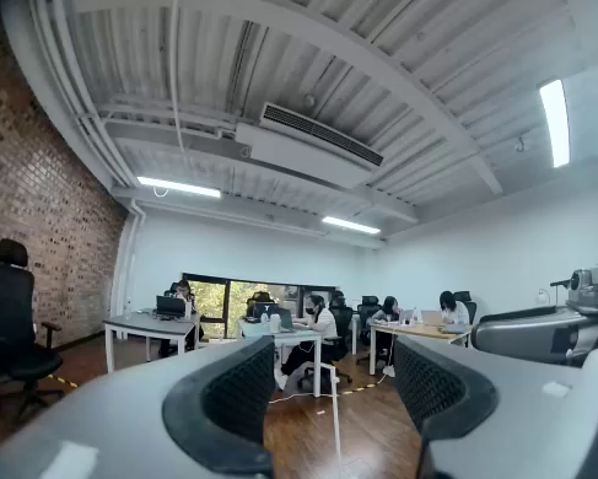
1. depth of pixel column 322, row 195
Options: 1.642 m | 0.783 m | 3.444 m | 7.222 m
3.444 m
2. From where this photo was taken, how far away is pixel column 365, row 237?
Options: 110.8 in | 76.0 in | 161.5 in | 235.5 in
161.5 in
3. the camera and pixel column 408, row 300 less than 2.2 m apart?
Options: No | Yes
No
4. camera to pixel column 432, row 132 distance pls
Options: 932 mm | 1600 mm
1600 mm
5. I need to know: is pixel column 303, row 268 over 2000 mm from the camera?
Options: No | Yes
Yes
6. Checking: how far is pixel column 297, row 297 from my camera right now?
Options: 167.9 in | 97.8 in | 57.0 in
167.9 in
